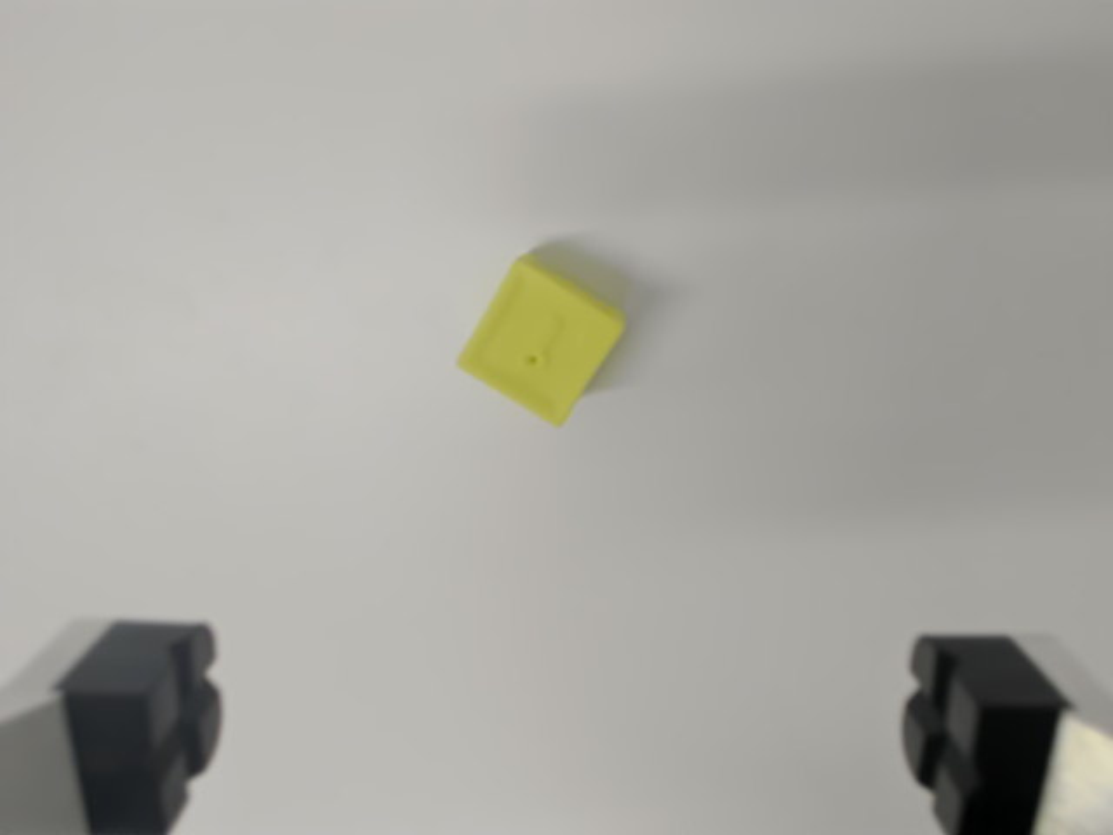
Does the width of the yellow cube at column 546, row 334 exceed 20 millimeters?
Yes
